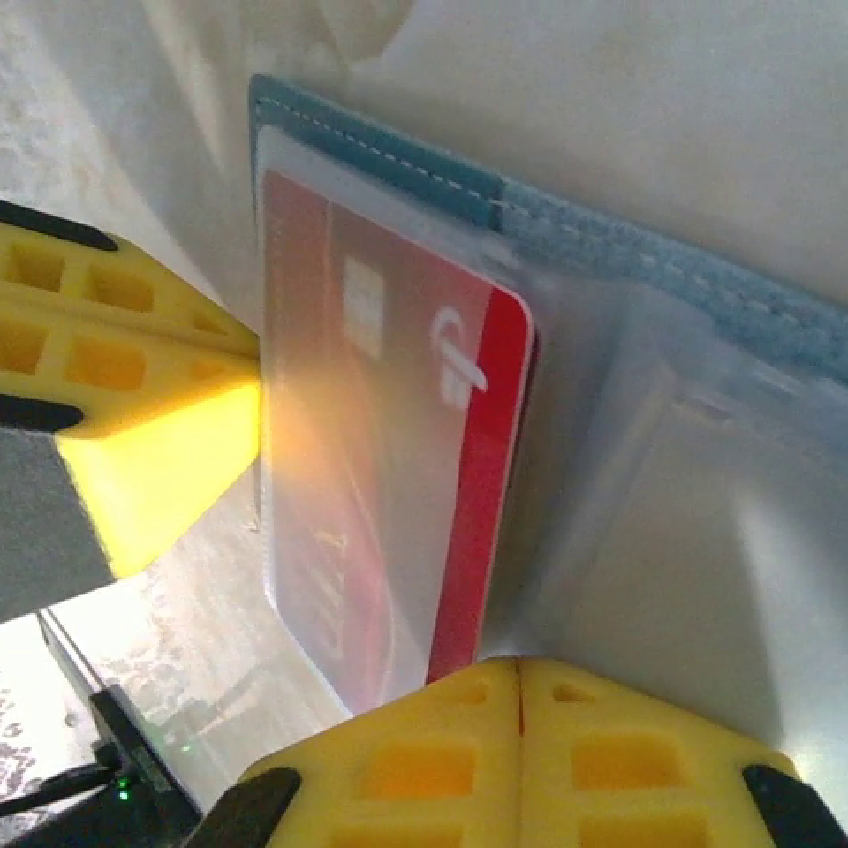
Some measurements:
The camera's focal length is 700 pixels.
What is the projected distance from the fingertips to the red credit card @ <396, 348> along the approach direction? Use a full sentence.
The approach-axis offset between the TCP and the red credit card @ <396, 348> is 1.8 cm.
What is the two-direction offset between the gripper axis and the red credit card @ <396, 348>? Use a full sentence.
In the gripper's own frame, pointing the fingers straight at the red credit card @ <396, 348> calls for a shift of 1.6 cm to the left and 4.2 cm up.
